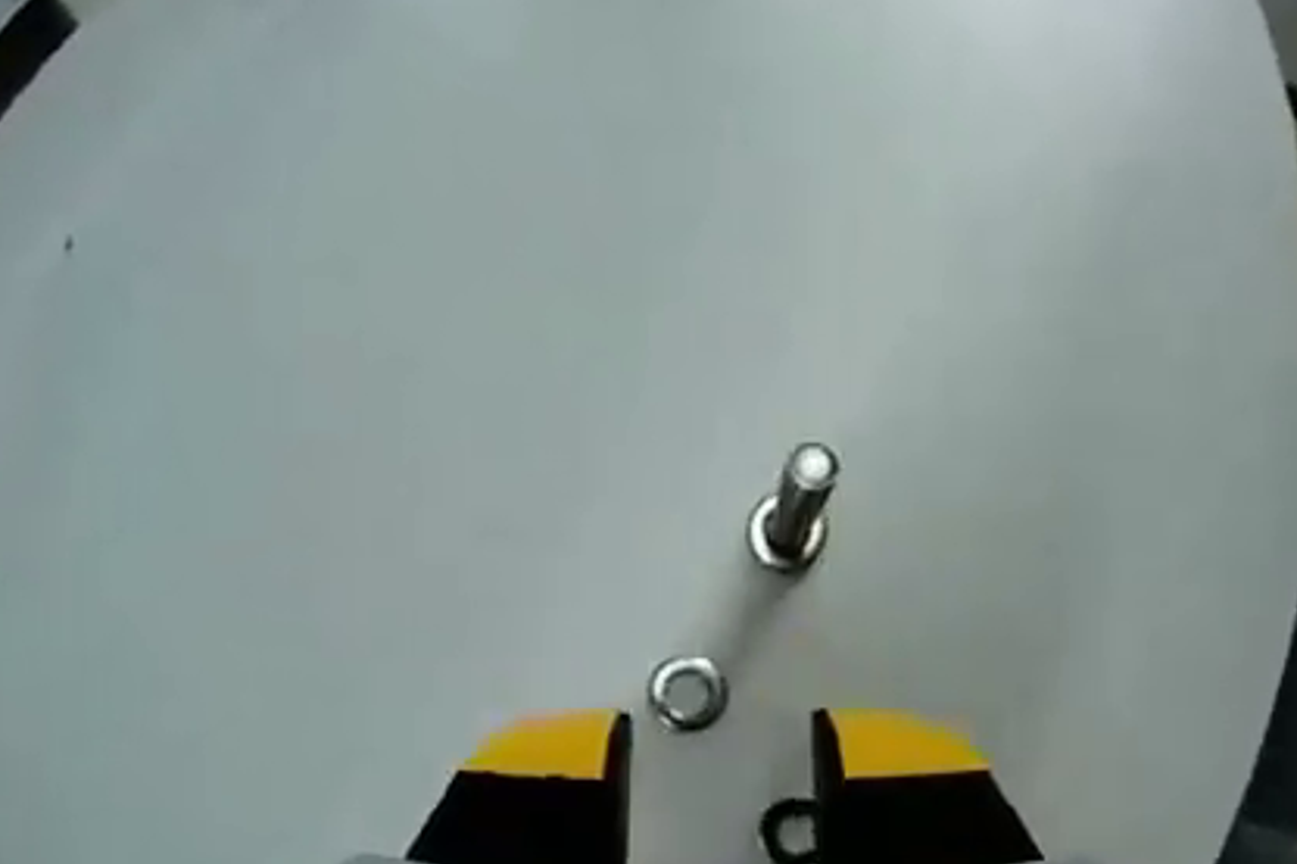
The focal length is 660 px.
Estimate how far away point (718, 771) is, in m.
0.15
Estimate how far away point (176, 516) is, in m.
0.18
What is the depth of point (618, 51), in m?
0.25
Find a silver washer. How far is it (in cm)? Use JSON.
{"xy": [684, 697], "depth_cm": 15.6}
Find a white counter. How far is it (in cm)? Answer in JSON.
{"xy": [456, 219], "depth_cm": 21.5}
